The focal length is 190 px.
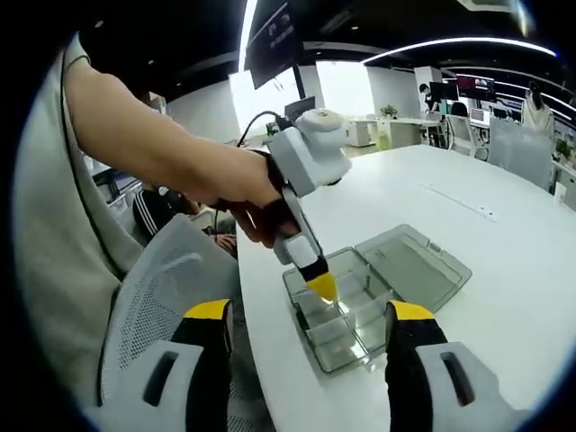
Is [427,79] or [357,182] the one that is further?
[427,79]

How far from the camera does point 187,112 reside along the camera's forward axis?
10.806 feet

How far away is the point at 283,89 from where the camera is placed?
3433 mm

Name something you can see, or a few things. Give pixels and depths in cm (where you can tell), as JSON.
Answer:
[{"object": "box", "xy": [360, 310], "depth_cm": 19.0}, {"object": "counter", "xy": [504, 261]}, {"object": "grey mesh chair", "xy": [157, 288]}]

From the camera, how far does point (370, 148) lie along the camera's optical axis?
404.6cm

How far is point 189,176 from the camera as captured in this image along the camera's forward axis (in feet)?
0.46

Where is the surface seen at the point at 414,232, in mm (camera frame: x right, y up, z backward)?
(195, -24, -293)

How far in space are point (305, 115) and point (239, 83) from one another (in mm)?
4483

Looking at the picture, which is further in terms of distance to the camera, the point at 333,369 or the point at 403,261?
the point at 403,261

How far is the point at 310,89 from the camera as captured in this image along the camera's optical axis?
12.594 feet

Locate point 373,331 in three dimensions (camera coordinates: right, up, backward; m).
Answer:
(0.091, -0.145, -0.202)

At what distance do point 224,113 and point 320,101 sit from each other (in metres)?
2.31

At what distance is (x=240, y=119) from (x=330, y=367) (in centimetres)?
441.9

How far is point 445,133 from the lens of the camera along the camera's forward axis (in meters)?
2.93

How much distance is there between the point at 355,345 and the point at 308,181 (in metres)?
0.20

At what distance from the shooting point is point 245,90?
3.35 metres

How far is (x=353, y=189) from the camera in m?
0.59
